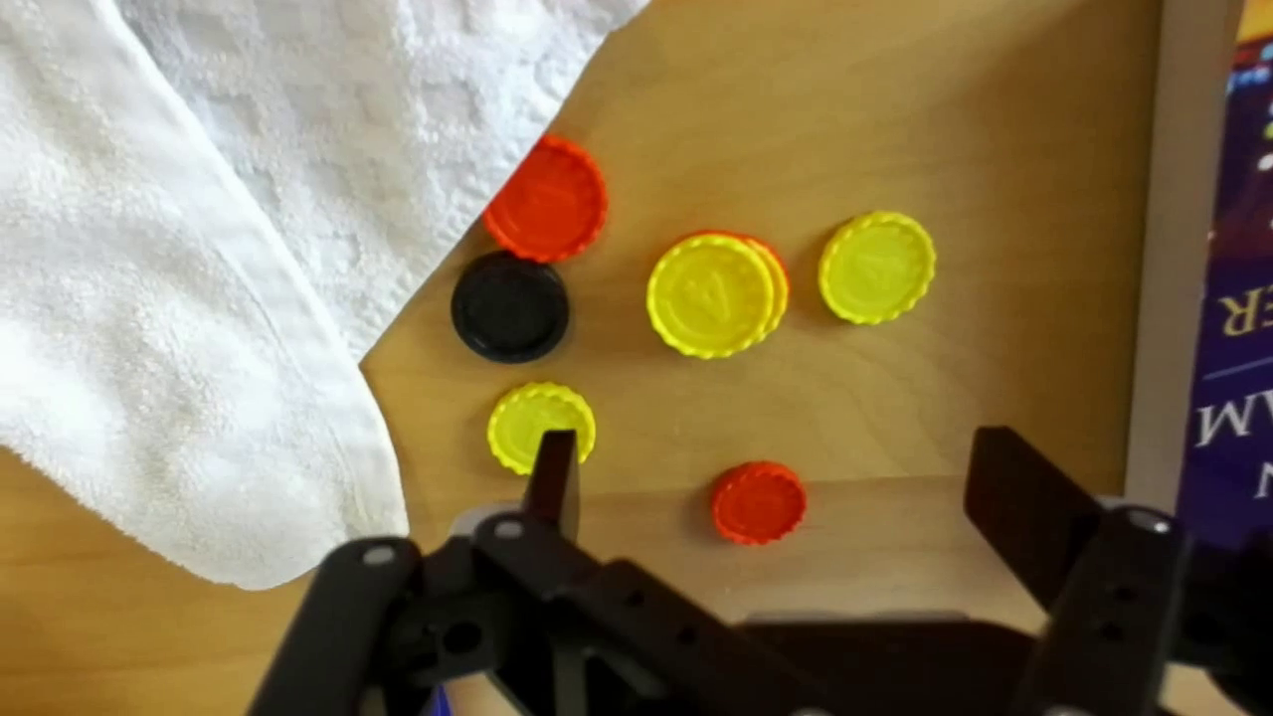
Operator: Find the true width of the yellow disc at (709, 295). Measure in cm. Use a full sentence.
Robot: To grasp the yellow disc at (709, 295), the gripper must open about 3.2 centimeters.
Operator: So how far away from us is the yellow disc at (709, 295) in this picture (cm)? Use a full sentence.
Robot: The z-distance from the camera to the yellow disc at (709, 295) is 18.4 centimeters.
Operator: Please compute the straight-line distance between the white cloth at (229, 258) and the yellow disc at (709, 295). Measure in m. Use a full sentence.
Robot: The yellow disc at (709, 295) lies at a distance from the white cloth at (229, 258) of about 0.117 meters.
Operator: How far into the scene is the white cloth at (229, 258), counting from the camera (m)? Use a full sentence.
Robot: In this image, the depth of the white cloth at (229, 258) is roughly 0.176 meters.
